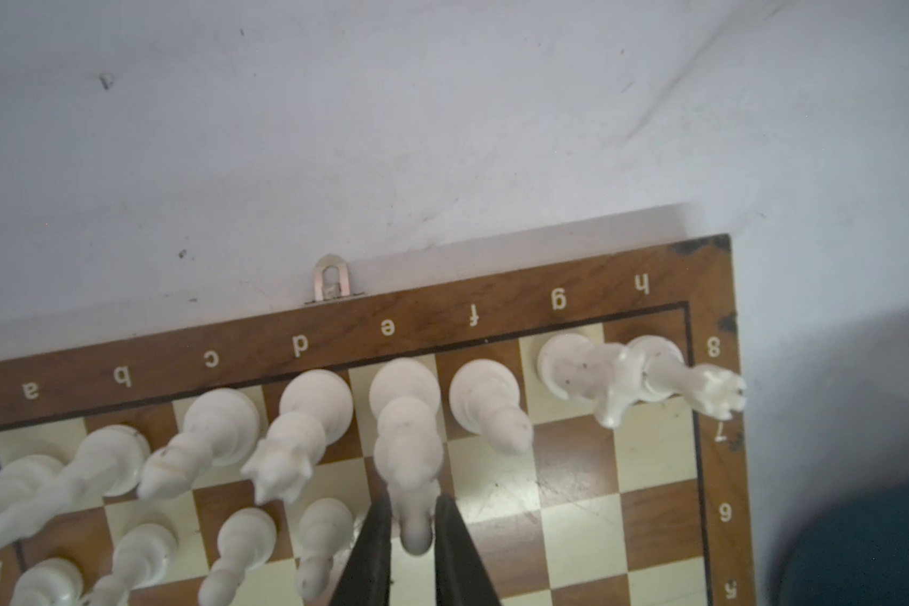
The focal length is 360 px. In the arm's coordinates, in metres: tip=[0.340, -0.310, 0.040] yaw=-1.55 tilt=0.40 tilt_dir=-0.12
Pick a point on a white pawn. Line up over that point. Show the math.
White pawn: pixel (415, 535)
Going straight down, the gripper lands at: (411, 521)
Error right in the image ≈ 0.001 m
Error up in the image ≈ 0.003 m
Image right, in the arm's axes = (cos(yaw), sin(yaw)) = (cos(-1.55), sin(-1.55)) = (0.021, -1.000)
Image up, in the arm's axes = (-sin(yaw), cos(yaw)) = (1.000, 0.021)
Move = error right × image right + error up × image up = 0.001 × (0.021, -1.000) + 0.003 × (1.000, 0.021) = (0.003, -0.001) m
New position = tip + move = (0.340, -0.310) + (0.003, -0.001) = (0.343, -0.311) m
Distance to move = √(0.003² + (-0.001)²) = 0.003 m
Lined up before moving (within 0.02 m)? 0.003 < 0.02, so yes
